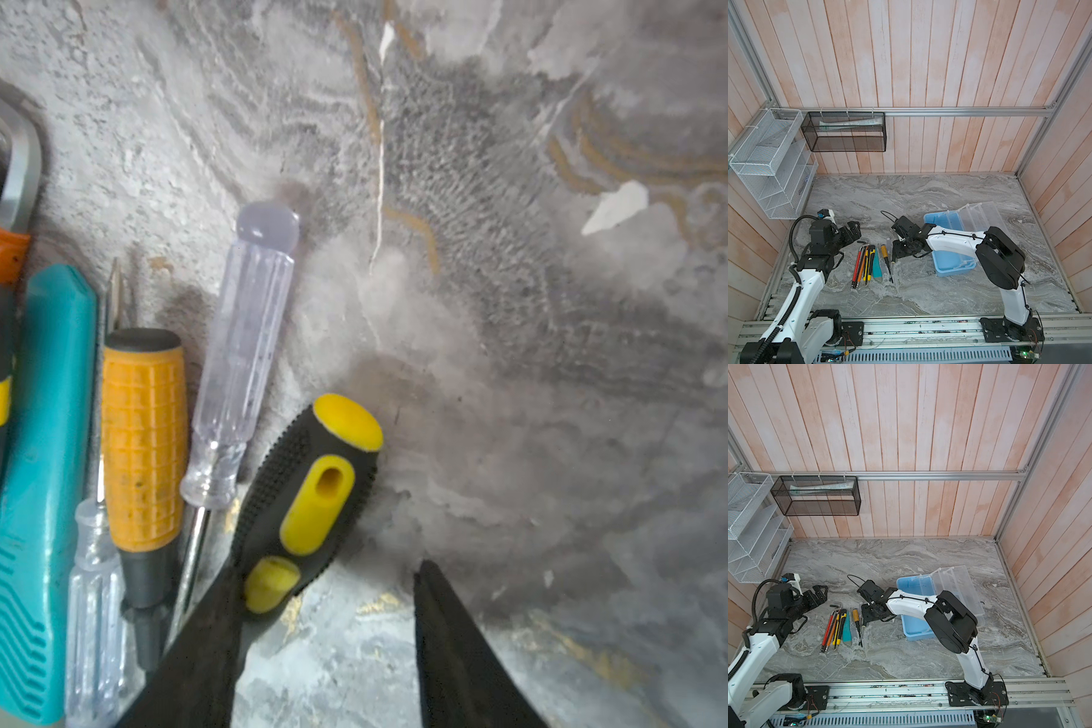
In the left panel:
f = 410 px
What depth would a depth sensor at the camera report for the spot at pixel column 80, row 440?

About 122 mm

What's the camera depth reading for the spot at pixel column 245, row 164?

About 106 mm

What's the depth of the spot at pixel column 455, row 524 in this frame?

About 105 mm

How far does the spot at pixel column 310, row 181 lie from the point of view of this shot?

About 103 mm

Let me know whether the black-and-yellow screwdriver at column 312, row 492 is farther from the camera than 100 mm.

No

